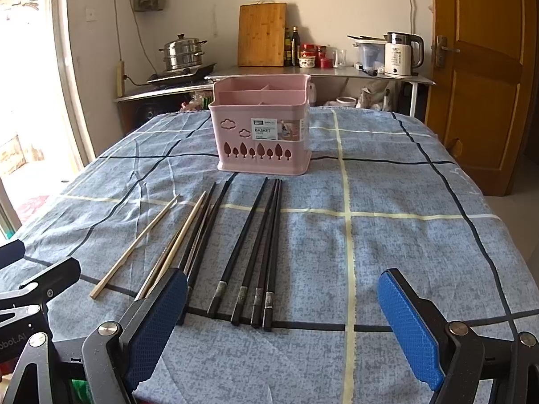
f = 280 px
How wide is the pink divided utensil basket @ (260,114), so I know how far to open the claw? Answer: Roughly 14.5 centimetres.
Which is nearer in depth, the blue checked cloth @ (381,199) or the cutting board @ (260,44)? Answer: The blue checked cloth.
